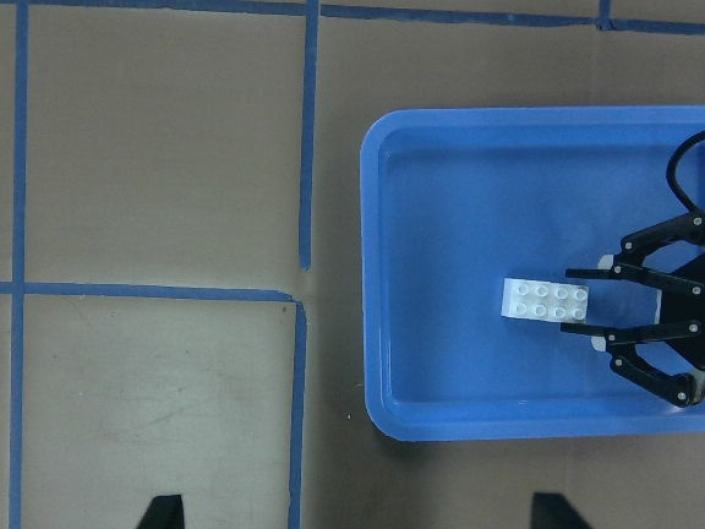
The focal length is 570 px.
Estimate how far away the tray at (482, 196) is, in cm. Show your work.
Actual size: about 26.4 cm
Opposite edges: (532, 109), (537, 436)
Apparent size = sqrt((537 - 532)^2 + (436 - 109)^2) = 327 px
Distance = focal length * actual size / apparent size = 570 * 26.4 / 327 = 46.0 cm
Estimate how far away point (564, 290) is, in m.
0.47
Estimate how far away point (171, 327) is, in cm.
48.5
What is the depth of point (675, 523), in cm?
50.0
